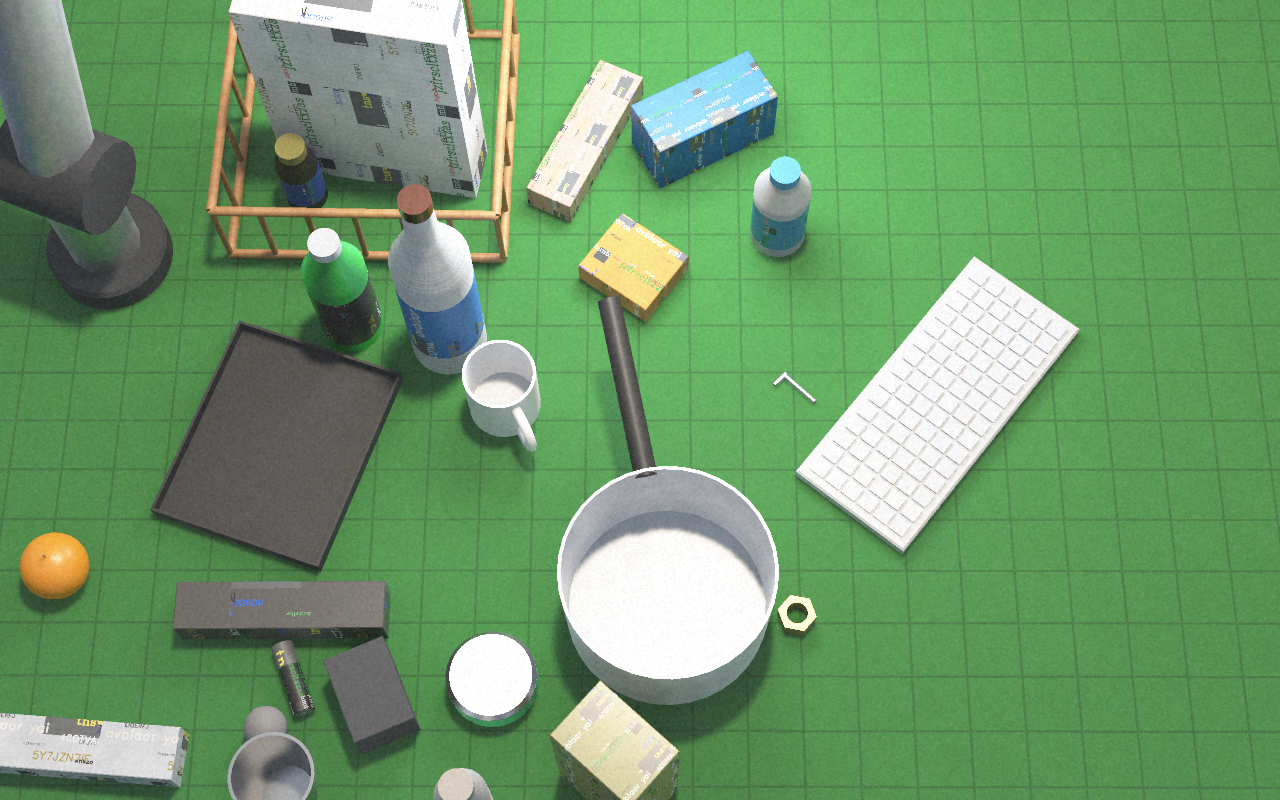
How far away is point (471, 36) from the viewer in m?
2.023

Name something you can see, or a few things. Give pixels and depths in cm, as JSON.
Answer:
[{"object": "bottle", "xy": [299, 173], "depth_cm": 188.2}, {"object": "box", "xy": [585, 141], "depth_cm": 194.2}]

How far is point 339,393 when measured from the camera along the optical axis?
187.3cm

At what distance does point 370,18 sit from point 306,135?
233mm

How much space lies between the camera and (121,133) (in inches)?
78.39

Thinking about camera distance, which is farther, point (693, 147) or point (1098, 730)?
point (693, 147)

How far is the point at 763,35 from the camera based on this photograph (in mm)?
2030

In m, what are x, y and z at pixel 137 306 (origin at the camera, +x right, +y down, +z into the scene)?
(-0.515, -0.096, 1.915)

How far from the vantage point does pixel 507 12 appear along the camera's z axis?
1921mm

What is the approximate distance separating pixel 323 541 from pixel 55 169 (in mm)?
429

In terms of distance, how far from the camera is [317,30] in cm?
170.4

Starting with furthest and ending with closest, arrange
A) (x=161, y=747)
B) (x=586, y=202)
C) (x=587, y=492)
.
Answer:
(x=586, y=202)
(x=587, y=492)
(x=161, y=747)

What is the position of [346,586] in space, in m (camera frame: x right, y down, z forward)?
(-0.277, 0.176, 1.762)

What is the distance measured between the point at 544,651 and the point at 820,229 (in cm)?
52.7

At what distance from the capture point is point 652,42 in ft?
6.653

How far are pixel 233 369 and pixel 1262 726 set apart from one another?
1.055m

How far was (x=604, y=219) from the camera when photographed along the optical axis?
76.68 inches

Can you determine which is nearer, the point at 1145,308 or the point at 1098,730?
the point at 1098,730
